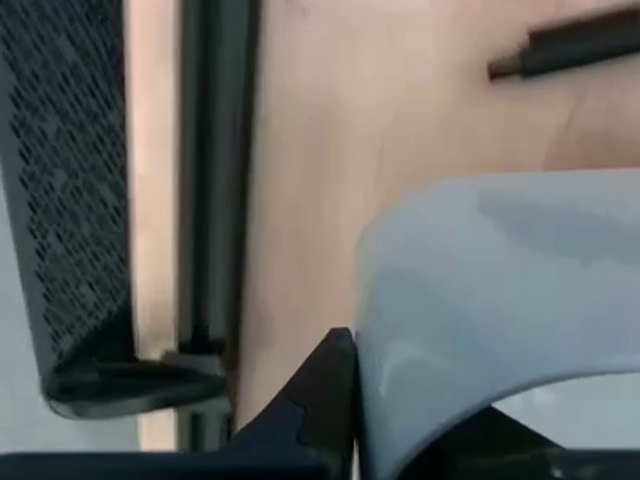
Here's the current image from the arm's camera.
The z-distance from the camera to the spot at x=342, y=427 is 64 millimeters.
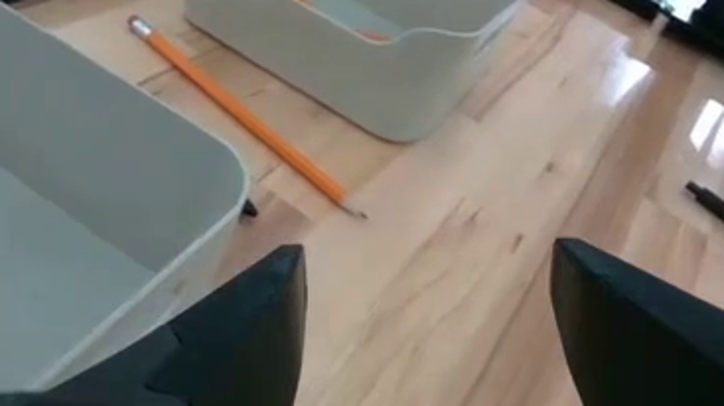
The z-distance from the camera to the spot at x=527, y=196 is 369 millimeters.
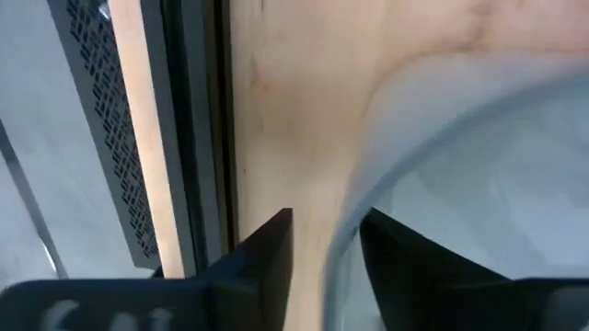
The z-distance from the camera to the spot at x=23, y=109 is 1195 millimeters.
